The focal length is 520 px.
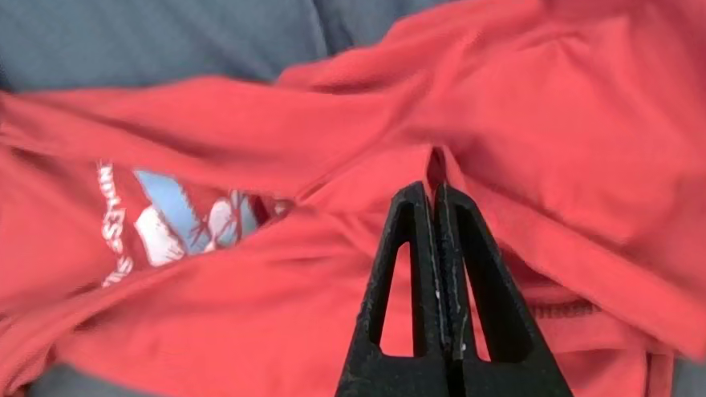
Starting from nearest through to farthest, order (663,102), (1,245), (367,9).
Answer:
1. (663,102)
2. (367,9)
3. (1,245)

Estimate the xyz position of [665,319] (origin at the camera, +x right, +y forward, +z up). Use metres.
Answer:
(0.110, 0.176, -0.043)

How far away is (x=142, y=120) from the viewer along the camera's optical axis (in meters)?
0.316

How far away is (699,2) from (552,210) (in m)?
0.086

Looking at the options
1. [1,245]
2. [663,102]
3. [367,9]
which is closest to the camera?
[663,102]

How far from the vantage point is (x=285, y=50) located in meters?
0.312

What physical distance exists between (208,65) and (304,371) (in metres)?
0.194

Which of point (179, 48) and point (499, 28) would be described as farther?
point (179, 48)

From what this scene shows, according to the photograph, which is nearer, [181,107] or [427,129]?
[427,129]

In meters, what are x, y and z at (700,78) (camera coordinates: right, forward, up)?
(0.116, 0.168, 0.040)

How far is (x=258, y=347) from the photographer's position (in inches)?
11.05

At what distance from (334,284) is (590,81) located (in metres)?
0.138

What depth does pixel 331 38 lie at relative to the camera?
0.976ft

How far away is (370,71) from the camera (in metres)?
0.230

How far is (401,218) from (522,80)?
9.7cm

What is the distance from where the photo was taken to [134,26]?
353 millimetres

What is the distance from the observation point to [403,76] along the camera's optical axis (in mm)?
228

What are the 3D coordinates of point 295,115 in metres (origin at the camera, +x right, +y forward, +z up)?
(-0.027, 0.245, 0.038)

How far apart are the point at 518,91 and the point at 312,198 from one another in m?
0.092

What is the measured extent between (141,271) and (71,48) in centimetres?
17.1

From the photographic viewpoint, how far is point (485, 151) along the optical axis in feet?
0.630

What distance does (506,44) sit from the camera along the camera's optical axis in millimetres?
209
